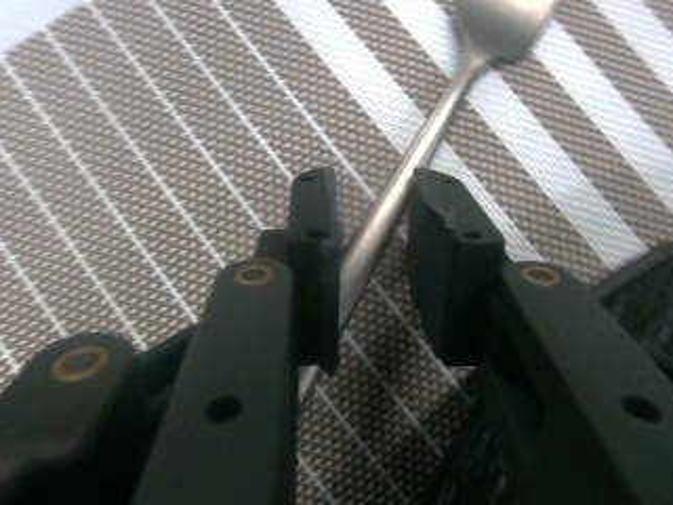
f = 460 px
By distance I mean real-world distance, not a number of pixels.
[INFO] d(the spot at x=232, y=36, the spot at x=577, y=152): 0.091 meters
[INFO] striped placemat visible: yes
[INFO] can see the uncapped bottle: no
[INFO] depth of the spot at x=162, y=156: 0.109 meters
